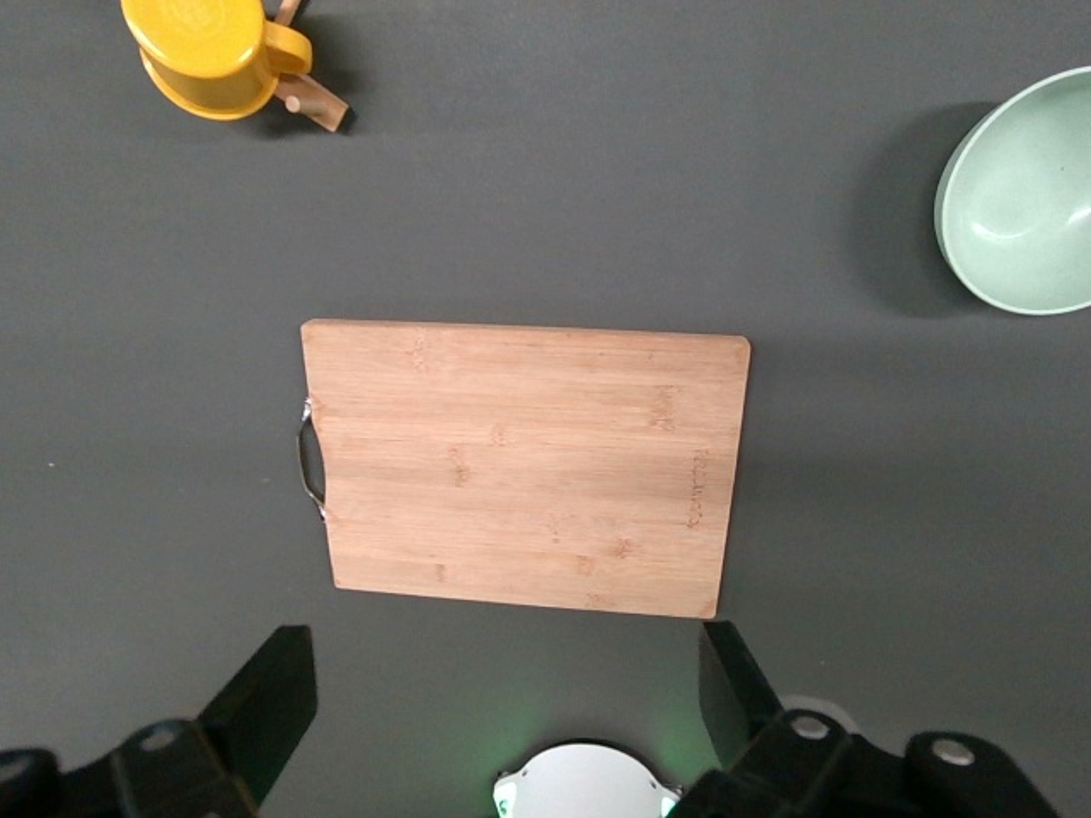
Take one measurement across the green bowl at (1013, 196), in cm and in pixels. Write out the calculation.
True size ≈ 12.1 cm
Edges: (1012, 97), (1012, 311)
Apparent size = 311 - 97 = 214 px
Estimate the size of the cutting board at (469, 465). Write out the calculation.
True size ≈ 32.5 cm
Edges: (322, 459), (734, 478)
Apparent size = √((734 - 322)² + (478 - 459)²) = 412 px
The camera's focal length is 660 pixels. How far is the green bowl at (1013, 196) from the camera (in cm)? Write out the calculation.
Depth = focal length · true size / apparent size = 660 · 12.1 / 214 = 37.3 cm
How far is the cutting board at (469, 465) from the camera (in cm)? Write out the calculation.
Depth = focal length · true size / apparent size = 660 · 32.5 / 412 = 52.1 cm
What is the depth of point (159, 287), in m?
0.508
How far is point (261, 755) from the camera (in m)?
0.123
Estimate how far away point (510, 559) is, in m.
0.548
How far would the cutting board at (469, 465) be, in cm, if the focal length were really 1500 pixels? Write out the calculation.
Depth = focal length · true size / apparent size = 1500 · 32.5 / 412 = 118.3 cm
